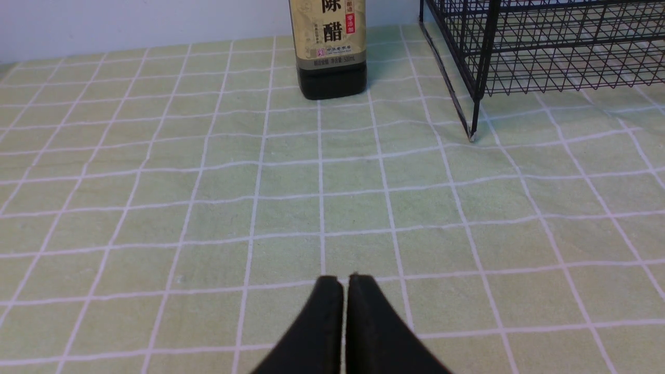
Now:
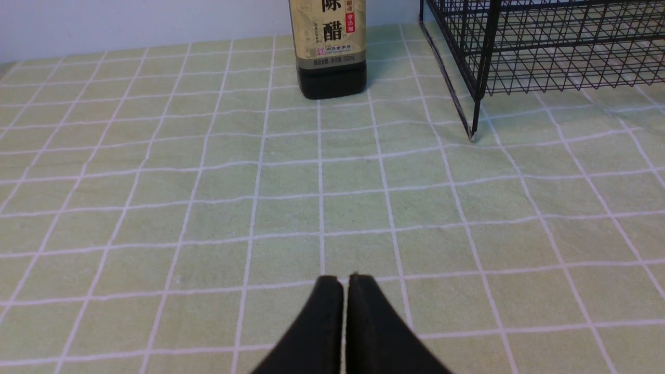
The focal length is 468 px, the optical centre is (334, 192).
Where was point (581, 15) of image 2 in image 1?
[580, 16]
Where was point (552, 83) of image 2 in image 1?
[551, 84]
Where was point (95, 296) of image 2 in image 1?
[97, 296]
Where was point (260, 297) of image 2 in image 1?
[261, 297]
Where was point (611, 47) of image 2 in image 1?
[610, 47]
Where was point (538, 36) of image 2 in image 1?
[537, 37]
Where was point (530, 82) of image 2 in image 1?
[529, 82]
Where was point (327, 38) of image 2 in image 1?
[327, 39]
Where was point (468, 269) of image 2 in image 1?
[469, 269]
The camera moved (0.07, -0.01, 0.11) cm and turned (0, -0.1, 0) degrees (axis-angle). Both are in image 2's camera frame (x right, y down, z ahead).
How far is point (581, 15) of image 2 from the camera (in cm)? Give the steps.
In image 1: (580, 16)
Lens distortion: small
Without the rotation = (580, 16) rotated by (0, 0.1, 0) degrees = (581, 16)
Parallax in y = 16 − 15 = 1 px, too small to triangulate
Estimated depth ≈ 56.8 cm
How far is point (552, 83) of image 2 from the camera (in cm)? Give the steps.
In image 1: (551, 84)
Lens distortion: small
Without the rotation = (551, 84) rotated by (0, 0.1, 0) degrees = (552, 84)
Parallax in y = 84 − 83 = 1 px, too small to triangulate
Estimated depth ≈ 46.3 cm
